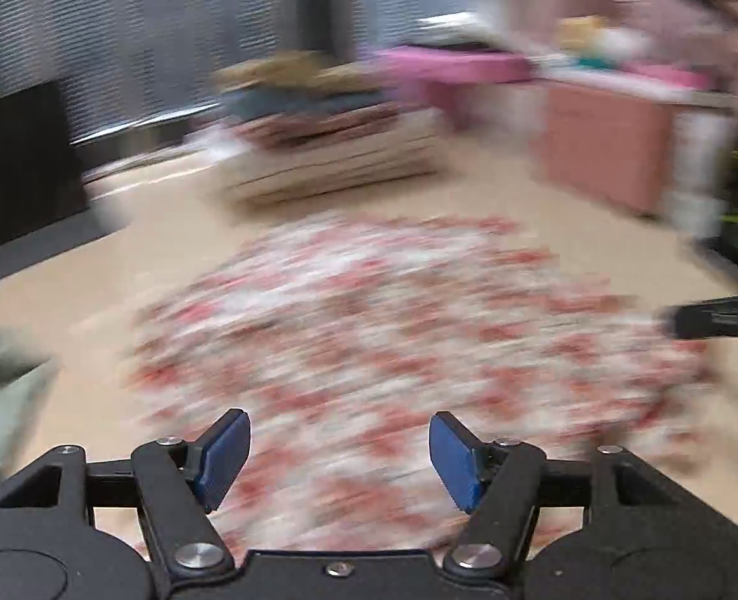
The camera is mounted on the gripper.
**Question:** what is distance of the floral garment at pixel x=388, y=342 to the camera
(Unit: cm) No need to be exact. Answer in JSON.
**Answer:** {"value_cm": 28}

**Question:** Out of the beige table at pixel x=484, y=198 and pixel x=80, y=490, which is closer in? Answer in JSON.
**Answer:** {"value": "pixel x=80, y=490"}

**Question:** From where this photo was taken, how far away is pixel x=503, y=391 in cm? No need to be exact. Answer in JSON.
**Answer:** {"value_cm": 24}

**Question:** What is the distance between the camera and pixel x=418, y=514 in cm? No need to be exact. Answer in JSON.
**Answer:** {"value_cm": 18}

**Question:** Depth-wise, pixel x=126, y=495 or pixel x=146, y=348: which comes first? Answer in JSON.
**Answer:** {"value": "pixel x=126, y=495"}

